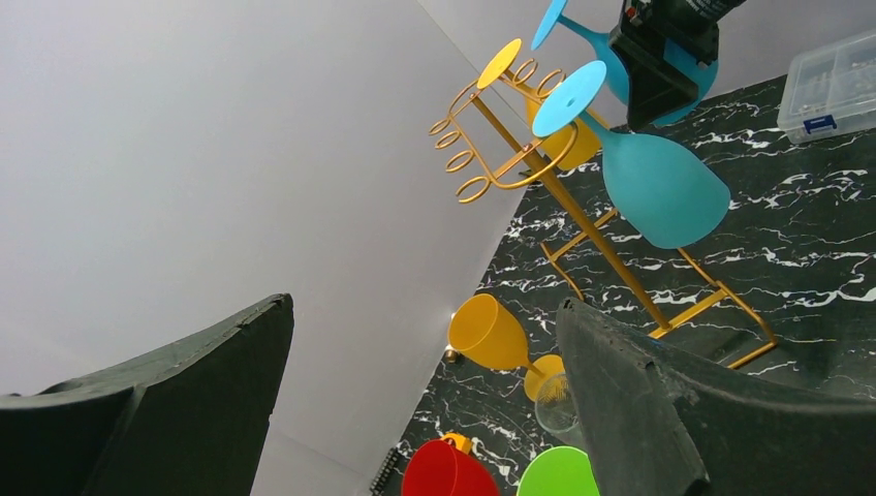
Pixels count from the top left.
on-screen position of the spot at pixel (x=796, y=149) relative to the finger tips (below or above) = above
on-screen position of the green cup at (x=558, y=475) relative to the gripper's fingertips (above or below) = below
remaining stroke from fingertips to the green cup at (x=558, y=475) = 15 mm
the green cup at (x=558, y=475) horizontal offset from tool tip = right by 114 mm
